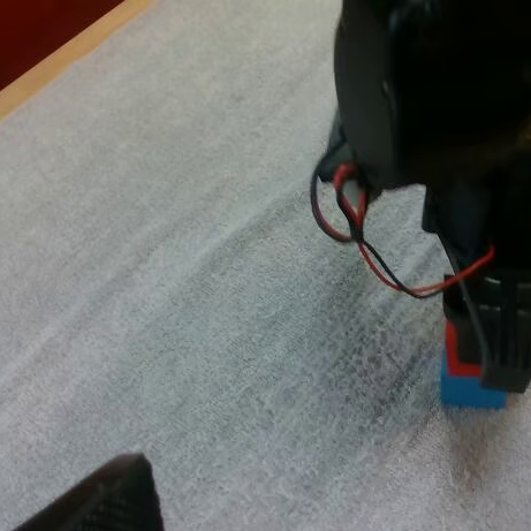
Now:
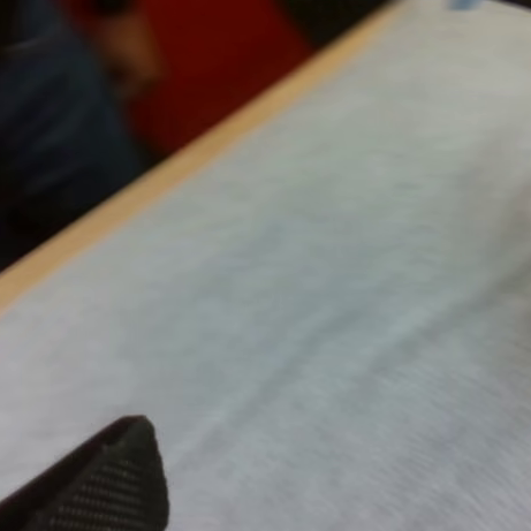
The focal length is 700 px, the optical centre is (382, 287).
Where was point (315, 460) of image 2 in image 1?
[148, 337]
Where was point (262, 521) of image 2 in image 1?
[101, 397]
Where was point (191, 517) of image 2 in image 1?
[30, 406]
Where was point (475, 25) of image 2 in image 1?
out of view
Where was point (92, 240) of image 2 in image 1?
out of view
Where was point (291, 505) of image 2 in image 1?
[129, 379]
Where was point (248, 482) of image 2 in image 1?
[84, 366]
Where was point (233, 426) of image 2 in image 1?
[64, 320]
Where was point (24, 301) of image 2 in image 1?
out of view
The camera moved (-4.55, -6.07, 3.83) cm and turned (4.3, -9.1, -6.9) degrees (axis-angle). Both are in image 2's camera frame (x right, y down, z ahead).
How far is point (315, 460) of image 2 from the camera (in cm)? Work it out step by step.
Same point in image 1: (148, 337)
Lens distortion: small
Corrected for the turn = (148, 337) rotated by (-4.3, 9.1, 6.9) degrees = (258, 366)
Parallax in y = 366 - 460 = -94 px
Pixels from centre = 366 - 287 = 79 px
Depth = (focal length * move down - pixels from centre * move ahead) / parallax = (700 * (-6.07) - 79 * 3.83) / (-94) = (-4249 - 302.57) / (-94) = -4551.57 / (-94) = 48.4 cm
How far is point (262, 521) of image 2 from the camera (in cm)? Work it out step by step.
Same point in image 1: (101, 397)
Lens distortion: small
Corrected for the turn = (101, 397) rotated by (-4.3, 9.1, 6.9) degrees = (207, 418)
Parallax in y = 418 - 521 = -103 px
Pixels from centre = 418 - 287 = 131 px
Depth = (focal length * move down - pixels from centre * move ahead) / parallax = (700 * (-6.07) - 131 * 3.83) / (-103) = (-4249 - 501.73) / (-103) = -4750.73 / (-103) = 46.1 cm
